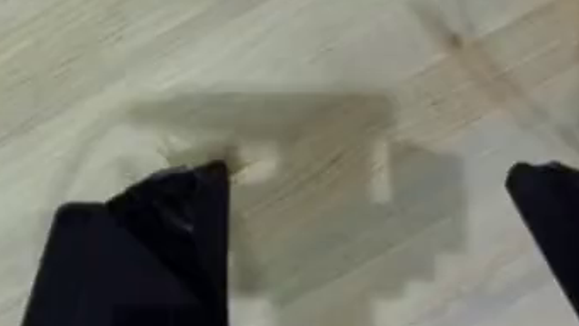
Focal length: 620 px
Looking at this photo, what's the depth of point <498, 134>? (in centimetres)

42.2

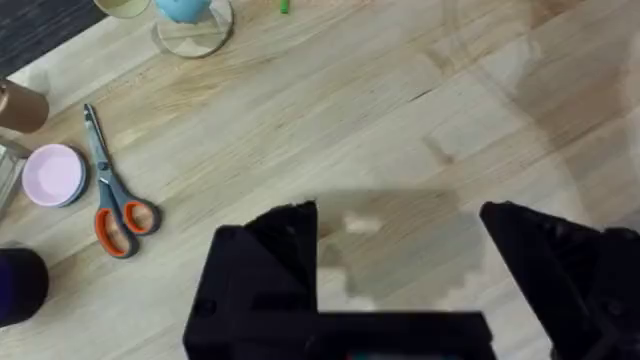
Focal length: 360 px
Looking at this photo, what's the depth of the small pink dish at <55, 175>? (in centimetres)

46.7

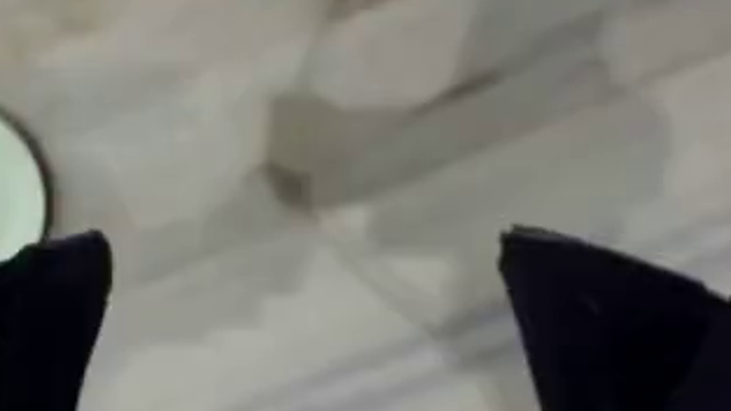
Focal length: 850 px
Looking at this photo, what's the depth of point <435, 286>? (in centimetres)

45.5

